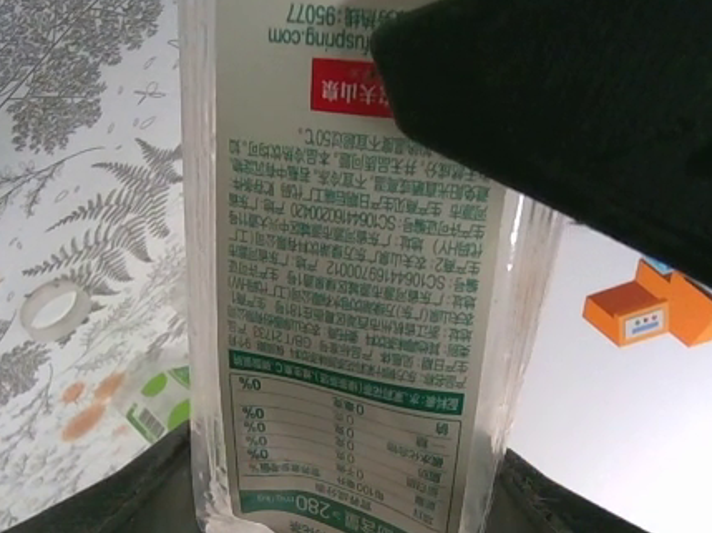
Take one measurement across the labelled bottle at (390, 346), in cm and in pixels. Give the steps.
True size ≈ 5.3 cm
Edges: (192, 352), (527, 343)
Apparent size = sqrt((527 - 192)^2 + (352 - 343)^2) = 335 px
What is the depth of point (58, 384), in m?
0.465
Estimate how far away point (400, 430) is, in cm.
10.0
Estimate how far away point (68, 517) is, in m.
0.087
